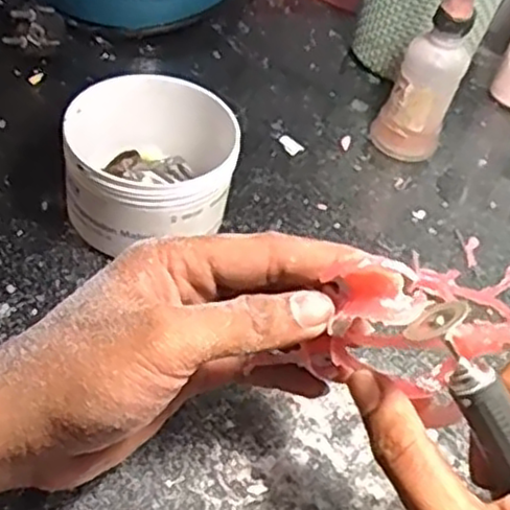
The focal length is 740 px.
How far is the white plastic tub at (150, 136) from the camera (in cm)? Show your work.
Edge pixels: (117, 76), (117, 254)
True span ≈ 9.9 cm
Span in pixels = 254 - 76 = 178 px
Distance from the camera = focal length × true span / span in pixels = 740 × 9.9 / 178 = 41.2 cm
